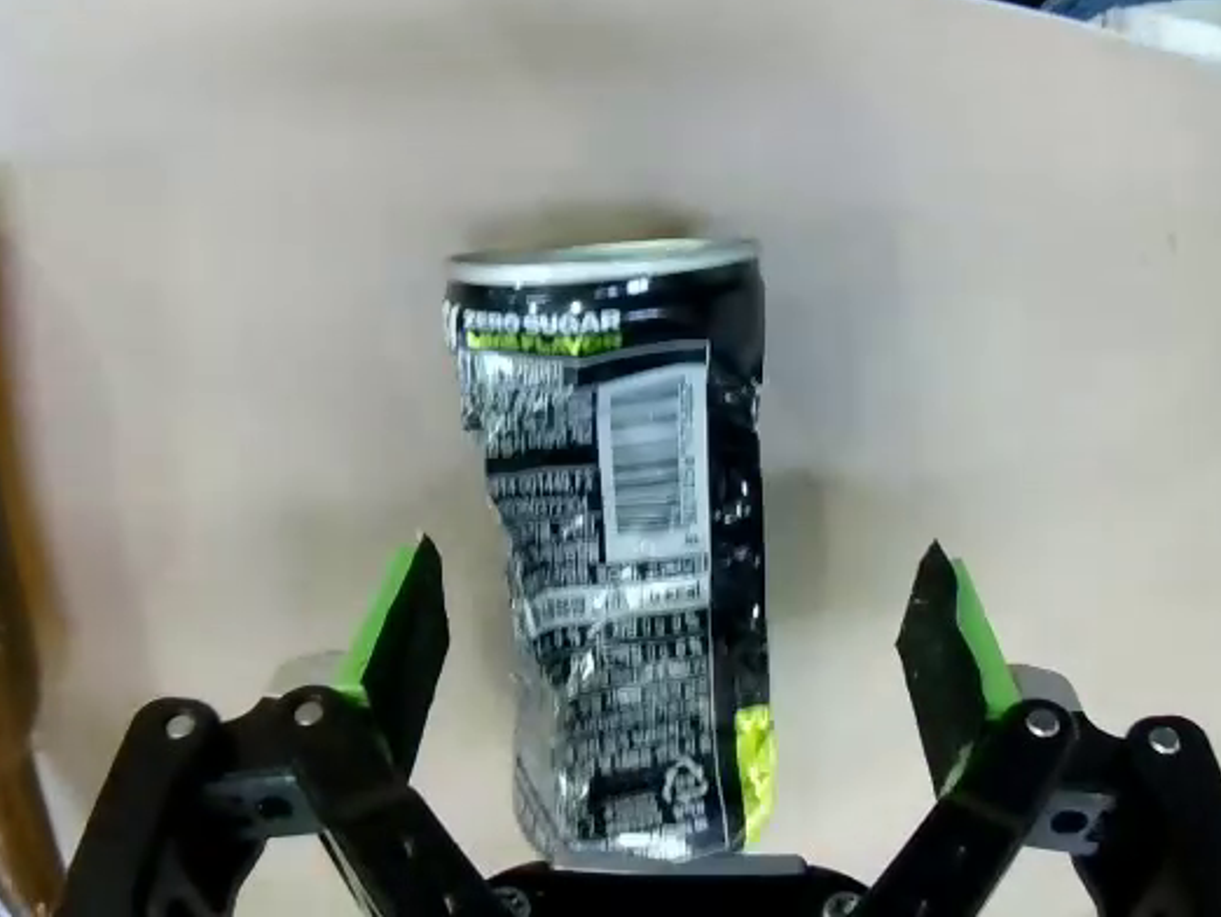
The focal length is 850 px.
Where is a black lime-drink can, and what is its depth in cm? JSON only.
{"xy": [606, 361], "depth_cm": 11.4}
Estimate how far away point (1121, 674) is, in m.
0.191
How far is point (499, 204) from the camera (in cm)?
15.7
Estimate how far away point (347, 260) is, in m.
0.156
